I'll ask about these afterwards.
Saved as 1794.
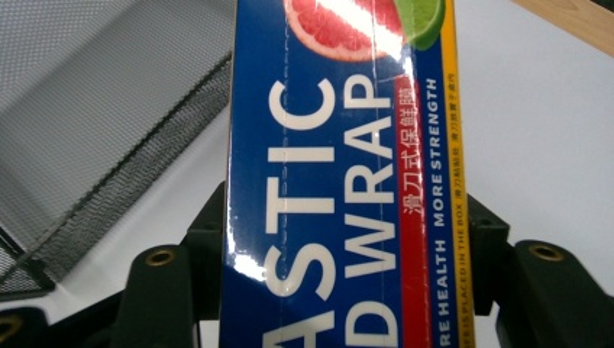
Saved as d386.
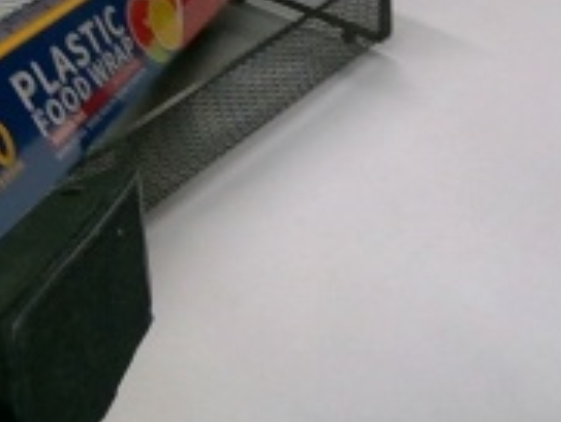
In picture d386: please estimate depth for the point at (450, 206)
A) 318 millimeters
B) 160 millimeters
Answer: A)
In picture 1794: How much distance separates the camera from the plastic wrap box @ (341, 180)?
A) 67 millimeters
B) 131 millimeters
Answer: A)
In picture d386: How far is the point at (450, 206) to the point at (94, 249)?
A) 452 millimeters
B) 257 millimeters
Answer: B)
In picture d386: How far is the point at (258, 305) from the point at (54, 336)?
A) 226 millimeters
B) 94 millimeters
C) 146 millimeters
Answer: A)
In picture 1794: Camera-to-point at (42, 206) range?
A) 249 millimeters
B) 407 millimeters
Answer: A)
